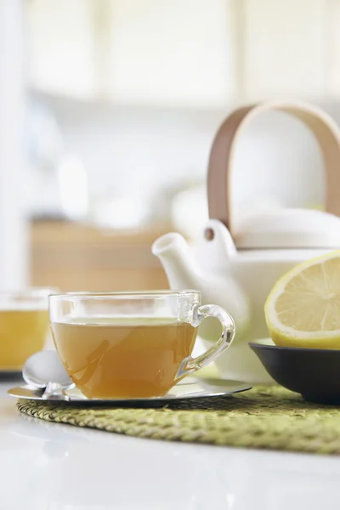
nearest pick (the glass teacup located at (133,340), the teapot spout) - The glass teacup
nearest pick (the teacup handle located at (217,346), the spot at pixel (241,255)) - The teacup handle located at (217,346)
nearest pick (the spot at pixel (6,332), the spot at pixel (84,392)) - The spot at pixel (84,392)
